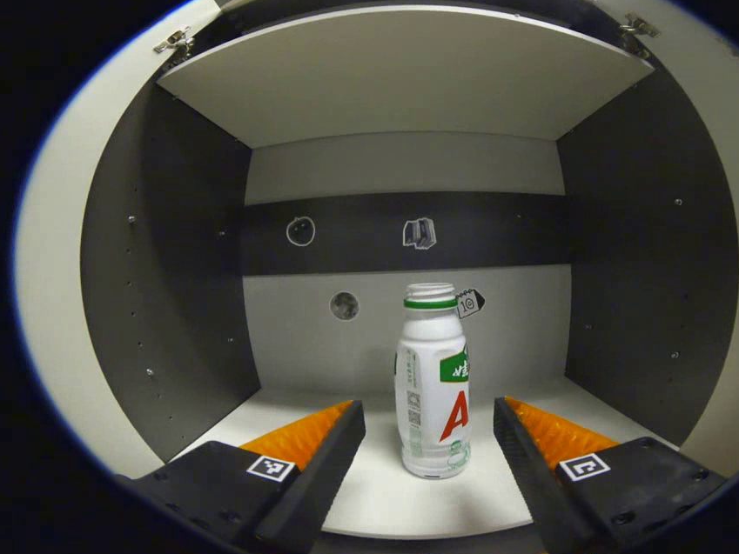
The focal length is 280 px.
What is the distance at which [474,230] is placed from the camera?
375 millimetres

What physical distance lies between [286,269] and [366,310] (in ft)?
0.465

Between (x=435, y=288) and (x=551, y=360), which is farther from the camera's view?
(x=551, y=360)

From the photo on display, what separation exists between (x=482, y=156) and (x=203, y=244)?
430 mm

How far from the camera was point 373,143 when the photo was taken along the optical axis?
1.280 ft

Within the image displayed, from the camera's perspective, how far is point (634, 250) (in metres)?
0.204

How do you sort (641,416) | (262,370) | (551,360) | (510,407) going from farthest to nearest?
(262,370) > (551,360) > (641,416) > (510,407)

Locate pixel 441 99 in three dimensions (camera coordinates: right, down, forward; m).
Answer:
(0.078, -0.260, 0.280)

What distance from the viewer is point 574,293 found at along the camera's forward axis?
0.346 meters

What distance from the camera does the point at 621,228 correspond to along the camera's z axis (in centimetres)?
22.4

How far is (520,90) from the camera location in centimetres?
22.8

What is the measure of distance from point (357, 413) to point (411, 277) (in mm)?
272

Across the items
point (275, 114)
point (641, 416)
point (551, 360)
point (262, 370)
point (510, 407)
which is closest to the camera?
point (510, 407)

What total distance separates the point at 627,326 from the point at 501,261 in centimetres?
21.1

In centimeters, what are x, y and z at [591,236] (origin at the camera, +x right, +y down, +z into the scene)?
(30.3, -6.6, 29.1)

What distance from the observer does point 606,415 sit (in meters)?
0.211

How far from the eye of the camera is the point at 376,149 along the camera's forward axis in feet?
1.279

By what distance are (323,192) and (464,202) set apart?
0.696ft

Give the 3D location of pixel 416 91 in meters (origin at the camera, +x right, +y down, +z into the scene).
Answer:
(0.042, -0.257, 0.266)

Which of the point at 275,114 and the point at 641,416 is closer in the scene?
the point at 641,416

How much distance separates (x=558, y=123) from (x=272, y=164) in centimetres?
46.0

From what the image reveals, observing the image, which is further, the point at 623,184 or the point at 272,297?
the point at 272,297

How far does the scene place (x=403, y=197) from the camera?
387 millimetres
